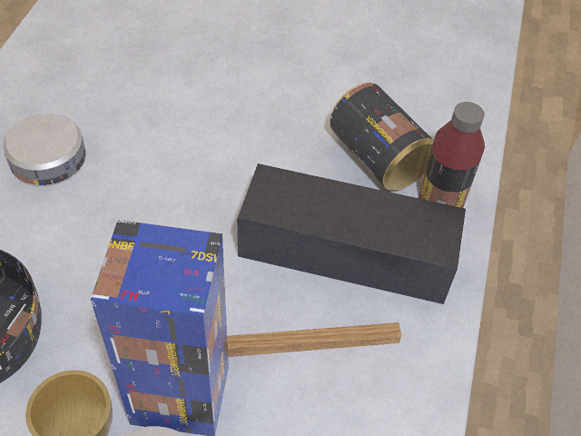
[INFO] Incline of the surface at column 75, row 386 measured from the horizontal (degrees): 82
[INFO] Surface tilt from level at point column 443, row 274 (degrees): 90
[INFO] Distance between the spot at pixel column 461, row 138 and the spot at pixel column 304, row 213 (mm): 173
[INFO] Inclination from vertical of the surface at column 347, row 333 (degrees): 90
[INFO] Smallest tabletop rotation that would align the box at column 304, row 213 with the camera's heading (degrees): 79
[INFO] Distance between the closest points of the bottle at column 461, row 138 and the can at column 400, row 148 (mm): 8
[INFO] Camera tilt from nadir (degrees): 37
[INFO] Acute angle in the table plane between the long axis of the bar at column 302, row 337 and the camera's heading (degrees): 80
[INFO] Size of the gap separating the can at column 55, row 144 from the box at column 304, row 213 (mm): 203
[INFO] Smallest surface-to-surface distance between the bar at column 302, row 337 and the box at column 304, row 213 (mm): 42
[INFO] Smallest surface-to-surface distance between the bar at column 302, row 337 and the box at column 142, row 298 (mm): 7
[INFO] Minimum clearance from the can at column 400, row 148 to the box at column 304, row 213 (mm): 41
